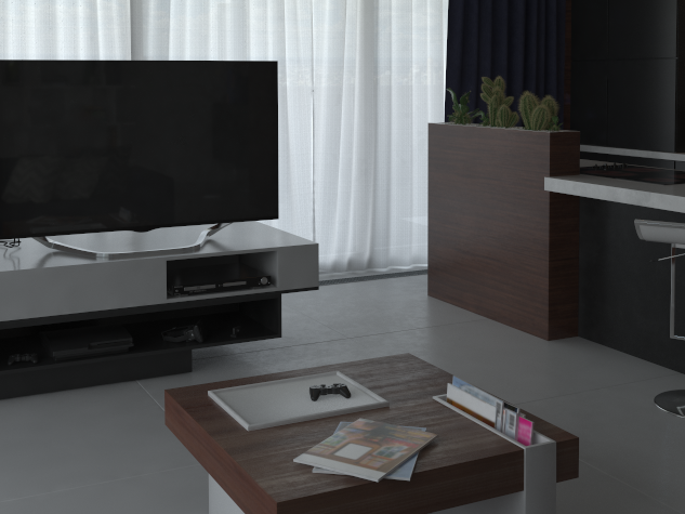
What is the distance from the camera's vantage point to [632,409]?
362 cm

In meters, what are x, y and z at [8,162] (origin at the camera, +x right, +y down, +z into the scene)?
(-1.31, -0.37, 3.69)

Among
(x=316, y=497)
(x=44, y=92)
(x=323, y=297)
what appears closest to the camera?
(x=316, y=497)

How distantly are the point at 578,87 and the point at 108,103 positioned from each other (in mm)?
3612

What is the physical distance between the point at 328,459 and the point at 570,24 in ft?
15.9

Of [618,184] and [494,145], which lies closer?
[618,184]

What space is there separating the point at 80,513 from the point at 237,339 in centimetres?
135

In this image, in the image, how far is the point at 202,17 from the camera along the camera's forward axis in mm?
5251

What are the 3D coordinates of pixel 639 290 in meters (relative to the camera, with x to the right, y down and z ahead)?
(1.28, 0.14, 4.20)

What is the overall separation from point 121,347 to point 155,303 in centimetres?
21

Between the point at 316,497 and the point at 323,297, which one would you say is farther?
the point at 323,297

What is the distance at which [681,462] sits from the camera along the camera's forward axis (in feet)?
10.3

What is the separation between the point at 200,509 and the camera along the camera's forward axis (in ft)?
9.24

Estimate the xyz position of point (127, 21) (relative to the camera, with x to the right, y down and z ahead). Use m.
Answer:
(-1.19, -1.29, 5.12)

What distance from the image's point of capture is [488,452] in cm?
232

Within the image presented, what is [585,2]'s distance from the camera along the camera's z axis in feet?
20.3

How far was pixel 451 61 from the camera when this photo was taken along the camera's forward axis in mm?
6023

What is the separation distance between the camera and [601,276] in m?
4.41

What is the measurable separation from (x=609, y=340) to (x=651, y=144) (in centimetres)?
190

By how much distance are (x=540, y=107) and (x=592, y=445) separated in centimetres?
175

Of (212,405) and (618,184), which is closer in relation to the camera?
(212,405)

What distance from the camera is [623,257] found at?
426 cm

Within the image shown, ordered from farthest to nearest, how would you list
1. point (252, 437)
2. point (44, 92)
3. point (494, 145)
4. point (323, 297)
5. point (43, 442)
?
point (323, 297)
point (494, 145)
point (44, 92)
point (43, 442)
point (252, 437)
